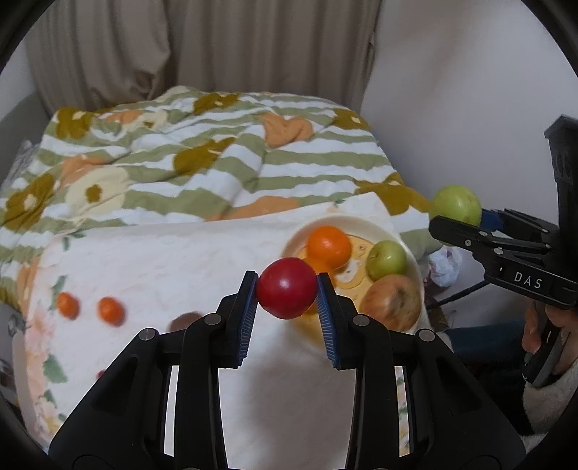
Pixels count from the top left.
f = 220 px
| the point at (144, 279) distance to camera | 0.25 m |
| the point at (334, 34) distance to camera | 0.91 m |
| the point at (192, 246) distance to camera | 0.29 m |
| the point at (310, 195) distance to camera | 0.58 m |
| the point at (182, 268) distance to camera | 0.27 m |
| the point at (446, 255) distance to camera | 0.64 m |
